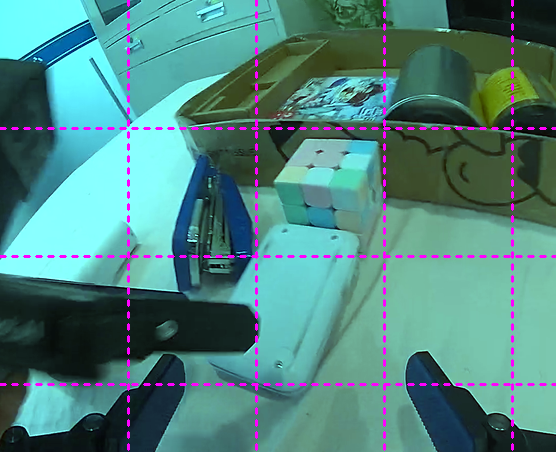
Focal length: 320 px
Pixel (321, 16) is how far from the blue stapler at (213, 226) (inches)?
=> About 40.3 inches apart.
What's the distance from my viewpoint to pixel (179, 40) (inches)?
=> 39.2 inches from the camera.
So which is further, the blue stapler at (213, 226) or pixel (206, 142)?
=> The farther one is pixel (206, 142).
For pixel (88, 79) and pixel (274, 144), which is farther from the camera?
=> pixel (88, 79)
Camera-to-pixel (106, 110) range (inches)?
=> That's 59.9 inches.
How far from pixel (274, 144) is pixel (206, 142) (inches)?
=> The distance is about 2.8 inches.
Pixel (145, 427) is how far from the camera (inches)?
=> That's 2.6 inches.
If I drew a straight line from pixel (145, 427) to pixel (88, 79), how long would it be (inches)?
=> It comes to 73.5 inches.
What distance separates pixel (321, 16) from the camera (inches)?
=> 35.6 inches from the camera.
